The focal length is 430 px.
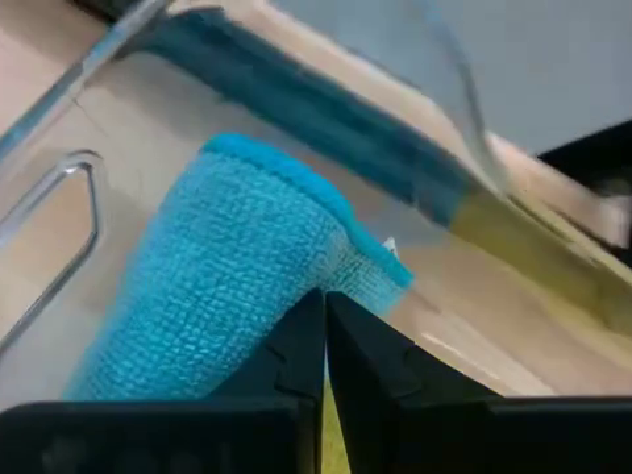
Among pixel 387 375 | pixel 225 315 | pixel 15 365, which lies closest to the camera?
pixel 387 375

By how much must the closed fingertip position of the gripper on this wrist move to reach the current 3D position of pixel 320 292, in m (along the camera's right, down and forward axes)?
(-0.004, -0.005, -0.008)

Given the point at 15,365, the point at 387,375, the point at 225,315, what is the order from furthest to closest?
the point at 15,365
the point at 225,315
the point at 387,375

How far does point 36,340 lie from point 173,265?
8.3 cm

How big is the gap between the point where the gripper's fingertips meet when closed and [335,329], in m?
0.02

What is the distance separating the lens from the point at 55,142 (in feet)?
0.51

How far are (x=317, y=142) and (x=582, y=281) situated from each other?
0.365 ft

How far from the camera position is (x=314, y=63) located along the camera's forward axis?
0.15 metres

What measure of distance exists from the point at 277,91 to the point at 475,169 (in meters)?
0.08

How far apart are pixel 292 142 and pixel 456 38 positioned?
76mm

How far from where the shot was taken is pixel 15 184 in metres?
0.15

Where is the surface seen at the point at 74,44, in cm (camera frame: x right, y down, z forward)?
(-9.4, -7.5, 16.0)

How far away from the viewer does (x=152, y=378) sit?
9.6cm

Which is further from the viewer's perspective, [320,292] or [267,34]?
[267,34]

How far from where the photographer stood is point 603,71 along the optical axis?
0.598ft

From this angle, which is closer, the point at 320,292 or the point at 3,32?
the point at 320,292

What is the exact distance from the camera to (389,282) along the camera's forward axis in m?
0.13

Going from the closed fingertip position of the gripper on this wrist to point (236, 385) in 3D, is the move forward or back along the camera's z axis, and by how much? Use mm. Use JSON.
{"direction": "back", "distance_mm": 48}

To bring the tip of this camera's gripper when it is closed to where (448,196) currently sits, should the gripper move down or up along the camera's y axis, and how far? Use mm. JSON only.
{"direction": "up", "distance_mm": 33}

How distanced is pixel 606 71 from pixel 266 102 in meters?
0.14

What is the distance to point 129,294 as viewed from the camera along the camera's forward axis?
0.348ft

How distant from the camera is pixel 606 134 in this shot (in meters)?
0.17

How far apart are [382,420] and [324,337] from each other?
0.02 meters

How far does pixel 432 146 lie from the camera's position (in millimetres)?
155

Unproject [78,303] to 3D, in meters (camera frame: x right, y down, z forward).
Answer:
(-0.086, 0.024, 0.150)

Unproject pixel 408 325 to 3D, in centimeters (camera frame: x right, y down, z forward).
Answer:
(3.5, 3.3, 16.3)

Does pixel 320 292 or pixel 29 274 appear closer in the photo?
pixel 320 292
